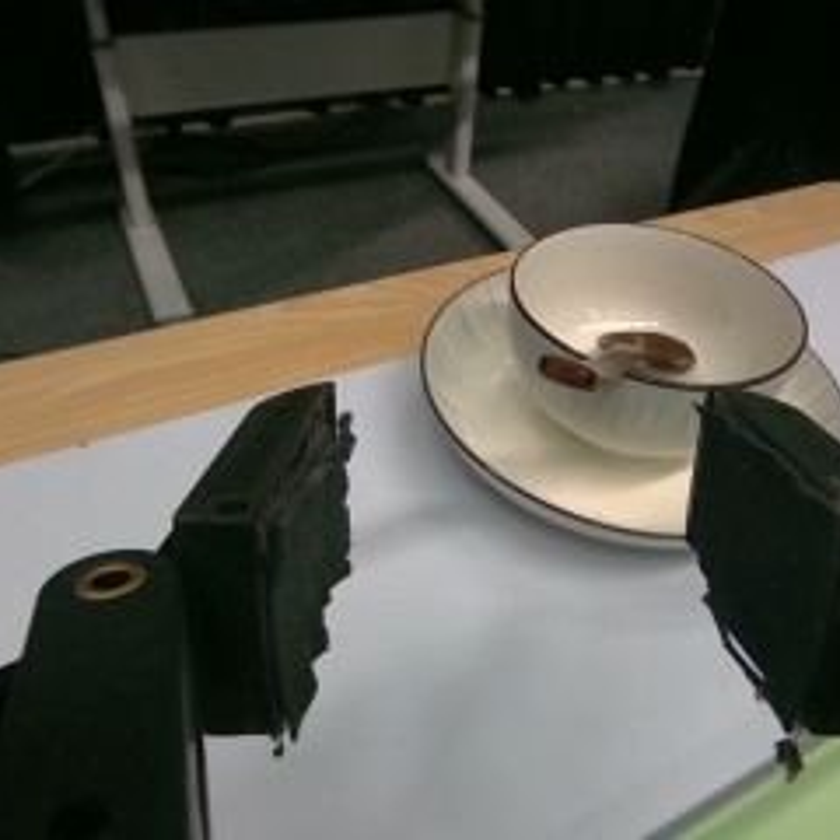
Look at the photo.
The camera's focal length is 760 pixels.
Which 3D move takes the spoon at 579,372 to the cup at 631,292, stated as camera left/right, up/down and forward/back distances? right: 3.7 cm, up: 4.1 cm and forward: 7.7 cm
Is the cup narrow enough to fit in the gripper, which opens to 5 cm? no
